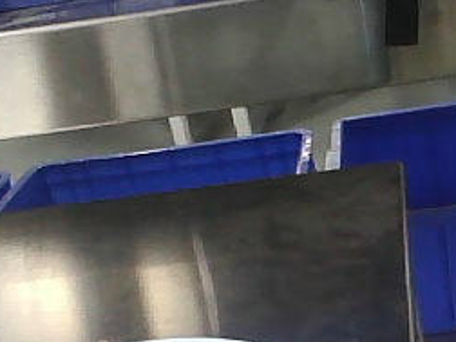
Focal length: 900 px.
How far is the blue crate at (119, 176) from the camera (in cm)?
113.4
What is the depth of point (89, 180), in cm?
121.5
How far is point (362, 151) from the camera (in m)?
1.277
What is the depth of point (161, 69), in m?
0.510
